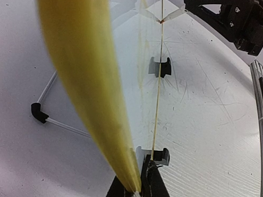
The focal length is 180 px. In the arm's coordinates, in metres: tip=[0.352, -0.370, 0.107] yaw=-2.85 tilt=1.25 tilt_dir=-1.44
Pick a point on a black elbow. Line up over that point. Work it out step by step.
Black elbow: pixel (40, 112)
Spot straight below the gripper: (95, 186)
Gap right in the image ≈ -0.076 m
Gap up in the image ≈ 0.067 m
Image right, in the arm's axes = (cos(yaw), sin(yaw)) = (cos(-2.85), sin(-2.85)) = (-0.958, -0.287)
Image up, in the arm's axes = (-sin(yaw), cos(yaw)) = (0.287, -0.958)
Move = gap right × image right + gap up × image up = -0.076 × (-0.958, -0.287) + 0.067 × (0.287, -0.958) = (0.092, -0.042) m
Goal = tip + move = (0.352, -0.370) + (0.092, -0.042) = (0.444, -0.412) m
Distance to move = √(0.092² + (-0.042)²) = 0.101 m
Lined up already (within 0.02 m)? 0.101 ≥ 0.02, so no
